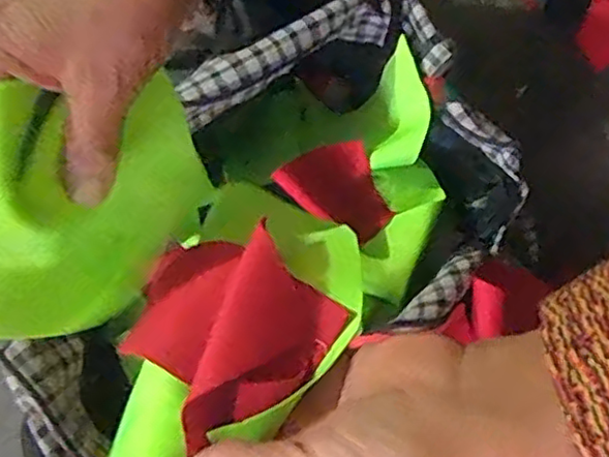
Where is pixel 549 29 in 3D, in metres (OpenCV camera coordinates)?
(0.279, -0.227, 0.726)

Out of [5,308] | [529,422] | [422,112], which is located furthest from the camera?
[422,112]

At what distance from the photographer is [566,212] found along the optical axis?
70.9 centimetres

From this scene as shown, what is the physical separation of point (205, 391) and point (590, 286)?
14.8 cm

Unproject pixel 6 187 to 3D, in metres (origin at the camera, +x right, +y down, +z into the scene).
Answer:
(-0.113, -0.016, 0.269)

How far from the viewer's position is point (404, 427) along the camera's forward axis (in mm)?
220

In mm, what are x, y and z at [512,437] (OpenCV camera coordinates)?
(67, 67, 214)

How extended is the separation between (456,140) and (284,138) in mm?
169

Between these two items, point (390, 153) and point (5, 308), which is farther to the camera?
point (390, 153)

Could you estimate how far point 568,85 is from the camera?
0.724m

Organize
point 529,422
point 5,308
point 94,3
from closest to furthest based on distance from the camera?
point 529,422, point 94,3, point 5,308

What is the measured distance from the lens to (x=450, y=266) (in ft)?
1.739

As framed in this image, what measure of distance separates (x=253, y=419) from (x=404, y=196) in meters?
0.370

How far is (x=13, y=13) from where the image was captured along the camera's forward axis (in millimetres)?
257

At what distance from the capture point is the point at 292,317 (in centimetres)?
27.8

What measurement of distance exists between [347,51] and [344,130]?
9.2 cm

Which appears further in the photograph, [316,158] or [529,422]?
[316,158]

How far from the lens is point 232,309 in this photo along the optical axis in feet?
0.900

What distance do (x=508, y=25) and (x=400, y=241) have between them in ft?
1.060

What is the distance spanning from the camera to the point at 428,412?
0.734ft

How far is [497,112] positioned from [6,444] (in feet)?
2.011

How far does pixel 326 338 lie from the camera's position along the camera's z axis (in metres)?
0.282

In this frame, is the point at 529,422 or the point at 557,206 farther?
the point at 557,206
